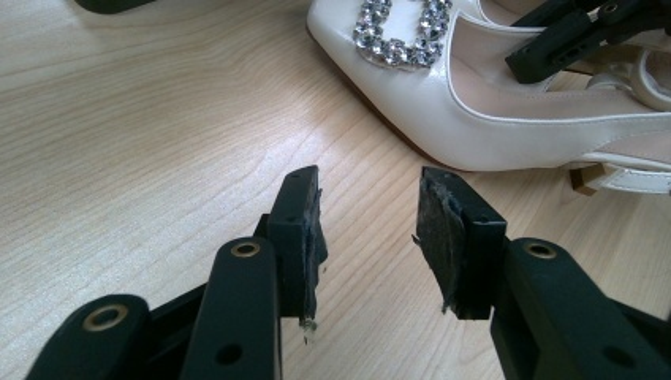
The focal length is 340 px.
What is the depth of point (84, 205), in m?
0.127
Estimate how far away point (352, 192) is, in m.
0.168
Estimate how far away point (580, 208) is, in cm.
22.1
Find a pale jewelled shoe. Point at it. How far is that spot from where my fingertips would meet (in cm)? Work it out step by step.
Where the fingertips would meet: pixel (366, 196), depth ≈ 11.2 cm
Pale jewelled shoe: pixel (488, 122), depth ≈ 16.1 cm
Ahead = object depth − fingertip depth = 16.1 − 11.2 = 4.9 cm
Right of the fingertips ≈ 6.2 cm
Down from the fingertips ≈ -3.4 cm
Total distance = √(ahead² + right² + down²) = √(4.9² + 6.2² + (-3.4)²) = 8.6 cm
